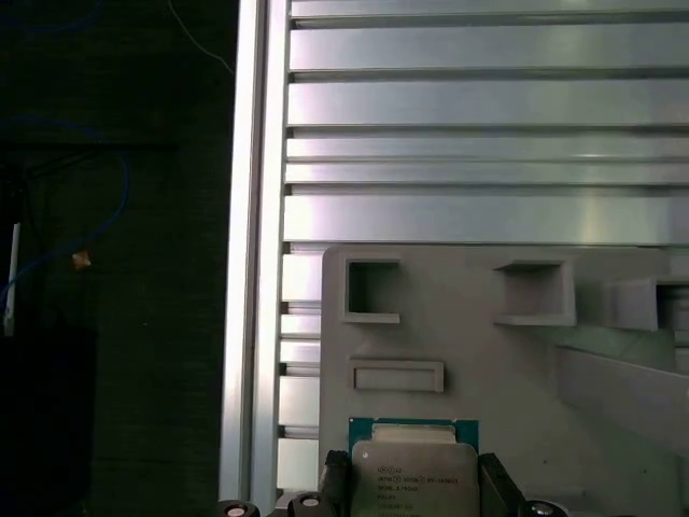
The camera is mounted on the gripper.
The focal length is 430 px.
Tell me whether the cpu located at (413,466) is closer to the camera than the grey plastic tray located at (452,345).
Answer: yes
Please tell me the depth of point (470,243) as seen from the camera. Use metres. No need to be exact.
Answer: 0.27 metres
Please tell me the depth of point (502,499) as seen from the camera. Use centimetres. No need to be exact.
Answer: 11 centimetres
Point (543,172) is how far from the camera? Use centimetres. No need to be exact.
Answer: 27 centimetres
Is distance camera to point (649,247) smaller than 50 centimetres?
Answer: yes
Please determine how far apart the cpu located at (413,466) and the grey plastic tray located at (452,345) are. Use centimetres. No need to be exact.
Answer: 15 centimetres
